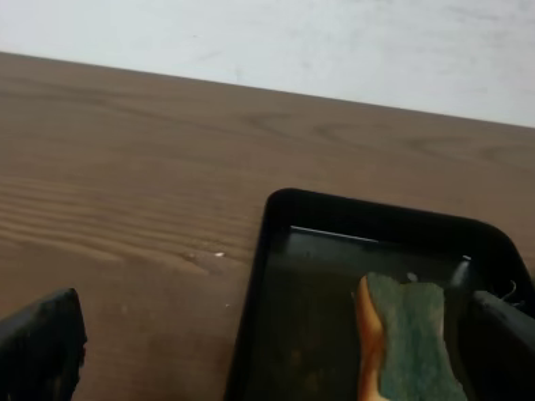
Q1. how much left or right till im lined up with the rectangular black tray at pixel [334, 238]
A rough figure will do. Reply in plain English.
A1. 5 centimeters to the right, roughly.

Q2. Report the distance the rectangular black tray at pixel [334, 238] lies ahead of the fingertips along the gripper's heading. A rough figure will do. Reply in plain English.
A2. 22 centimeters.

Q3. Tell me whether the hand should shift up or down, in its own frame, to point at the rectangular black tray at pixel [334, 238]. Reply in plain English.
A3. It's down.

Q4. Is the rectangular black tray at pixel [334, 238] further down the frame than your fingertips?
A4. No.

